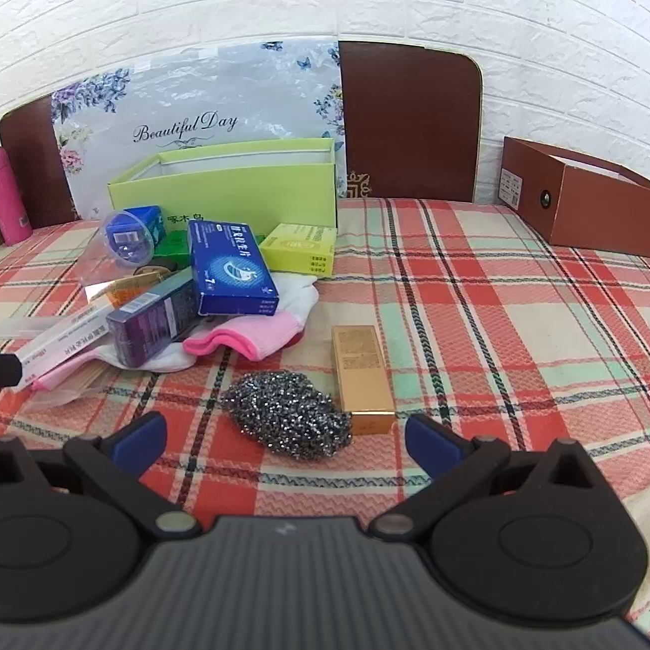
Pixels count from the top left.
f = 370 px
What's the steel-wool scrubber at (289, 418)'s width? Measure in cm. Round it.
I'd say 4 cm.
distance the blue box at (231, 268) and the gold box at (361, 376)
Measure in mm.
It comes to 123 mm.
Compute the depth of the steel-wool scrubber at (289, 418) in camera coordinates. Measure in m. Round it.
Depth: 0.19 m.
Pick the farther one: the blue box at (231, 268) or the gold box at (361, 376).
The blue box, it's more distant.
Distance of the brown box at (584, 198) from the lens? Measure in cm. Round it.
It's roughly 34 cm from the lens.
